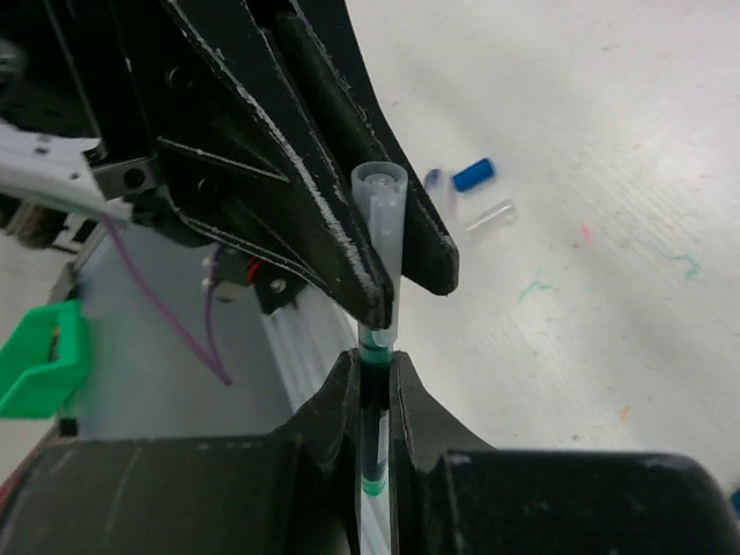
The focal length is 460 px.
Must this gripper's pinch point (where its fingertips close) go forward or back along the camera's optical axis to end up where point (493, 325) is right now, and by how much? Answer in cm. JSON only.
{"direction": "forward", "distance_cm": 17.7}

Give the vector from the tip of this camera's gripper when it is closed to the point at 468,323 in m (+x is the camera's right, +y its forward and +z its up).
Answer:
(0.068, 0.189, -0.011)

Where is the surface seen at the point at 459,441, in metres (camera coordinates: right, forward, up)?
(0.014, 0.076, -0.026)

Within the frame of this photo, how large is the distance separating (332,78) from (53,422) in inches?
35.47

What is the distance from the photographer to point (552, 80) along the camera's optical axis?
1.106 feet

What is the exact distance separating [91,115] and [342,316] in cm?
30.2

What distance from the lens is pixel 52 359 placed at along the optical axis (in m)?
0.735

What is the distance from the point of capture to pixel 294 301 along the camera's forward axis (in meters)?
0.455

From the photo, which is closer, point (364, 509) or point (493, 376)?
point (493, 376)

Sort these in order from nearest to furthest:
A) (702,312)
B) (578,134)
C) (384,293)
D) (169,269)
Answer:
(384,293)
(702,312)
(578,134)
(169,269)

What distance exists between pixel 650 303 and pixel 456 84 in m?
0.241

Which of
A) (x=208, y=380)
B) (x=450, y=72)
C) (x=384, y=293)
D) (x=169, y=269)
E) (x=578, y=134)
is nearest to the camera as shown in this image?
(x=384, y=293)

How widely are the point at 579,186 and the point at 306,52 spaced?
25.9 cm

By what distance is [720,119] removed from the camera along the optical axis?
0.873 ft

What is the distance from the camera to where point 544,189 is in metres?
0.324

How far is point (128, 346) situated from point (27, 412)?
22.1 cm

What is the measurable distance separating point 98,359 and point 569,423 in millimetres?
698

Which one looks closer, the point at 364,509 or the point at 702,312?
the point at 702,312

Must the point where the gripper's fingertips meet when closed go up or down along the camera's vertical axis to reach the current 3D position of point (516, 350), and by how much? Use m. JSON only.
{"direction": "down", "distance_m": 0.028}

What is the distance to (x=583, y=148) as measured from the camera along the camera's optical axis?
1.025ft

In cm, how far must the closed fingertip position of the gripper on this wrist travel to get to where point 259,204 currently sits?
5.8

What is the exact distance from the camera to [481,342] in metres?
0.329

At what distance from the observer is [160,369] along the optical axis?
1.917 feet

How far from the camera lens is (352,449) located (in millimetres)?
71

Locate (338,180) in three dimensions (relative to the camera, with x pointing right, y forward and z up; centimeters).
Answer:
(-0.8, 9.3, 2.1)

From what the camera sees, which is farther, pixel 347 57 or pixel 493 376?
pixel 493 376

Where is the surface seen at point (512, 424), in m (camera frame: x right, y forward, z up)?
(0.089, 0.303, -0.094)
